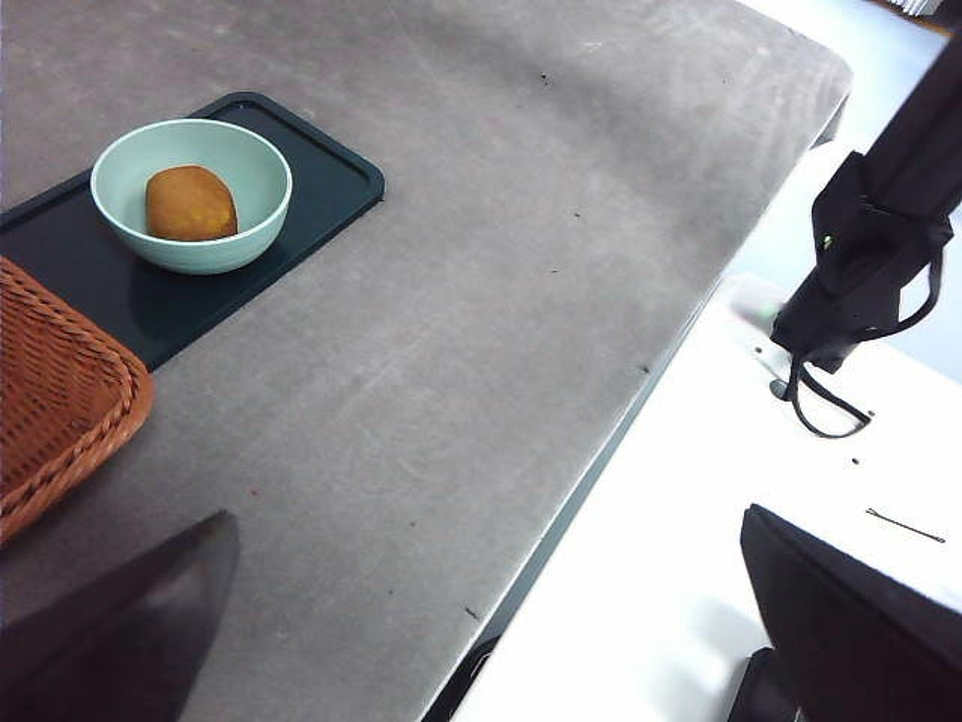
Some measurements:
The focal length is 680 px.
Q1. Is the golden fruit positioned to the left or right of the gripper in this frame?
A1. left

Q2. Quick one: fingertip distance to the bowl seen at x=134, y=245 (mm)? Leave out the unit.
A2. 391

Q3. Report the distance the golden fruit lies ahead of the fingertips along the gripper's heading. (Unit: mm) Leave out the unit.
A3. 349

